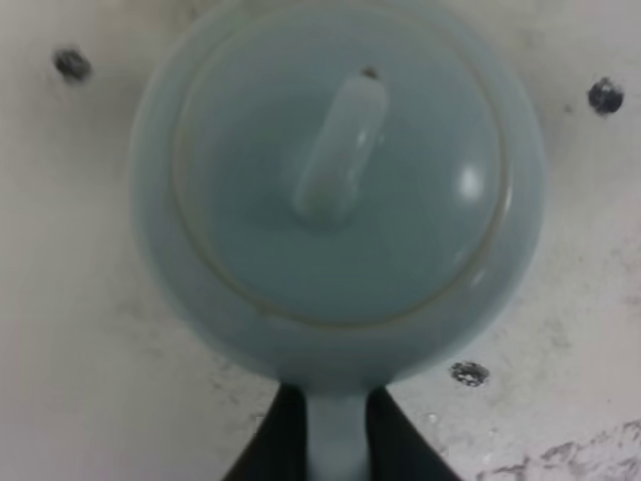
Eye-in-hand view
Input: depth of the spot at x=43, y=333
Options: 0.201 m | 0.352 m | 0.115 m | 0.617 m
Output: 0.201 m
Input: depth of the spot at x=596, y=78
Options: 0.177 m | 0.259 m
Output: 0.177 m
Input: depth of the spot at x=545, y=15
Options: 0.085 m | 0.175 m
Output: 0.175 m
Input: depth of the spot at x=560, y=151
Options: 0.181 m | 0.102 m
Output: 0.181 m
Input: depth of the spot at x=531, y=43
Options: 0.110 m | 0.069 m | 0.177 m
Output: 0.177 m
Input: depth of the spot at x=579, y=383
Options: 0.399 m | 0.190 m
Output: 0.190 m
